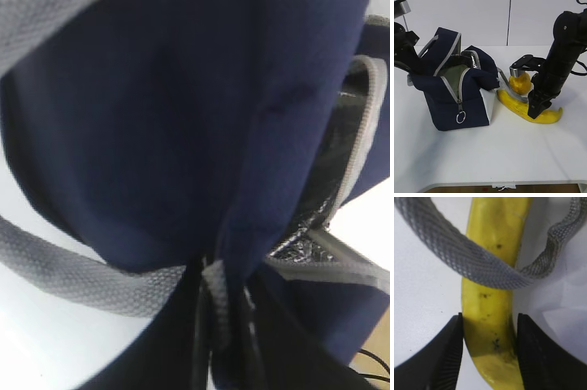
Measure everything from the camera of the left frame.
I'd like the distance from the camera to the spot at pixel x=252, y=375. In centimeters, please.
Roughly 6.5 cm from the viewpoint.
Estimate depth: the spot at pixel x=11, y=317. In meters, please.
0.250 m.
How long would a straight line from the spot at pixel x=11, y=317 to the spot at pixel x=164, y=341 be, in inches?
About 8.2 in apart.
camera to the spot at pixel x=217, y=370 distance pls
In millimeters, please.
Close to 96 mm.
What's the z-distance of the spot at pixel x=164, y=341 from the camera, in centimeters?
I'd estimate 7.7 cm.
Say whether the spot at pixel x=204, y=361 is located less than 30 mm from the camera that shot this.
no
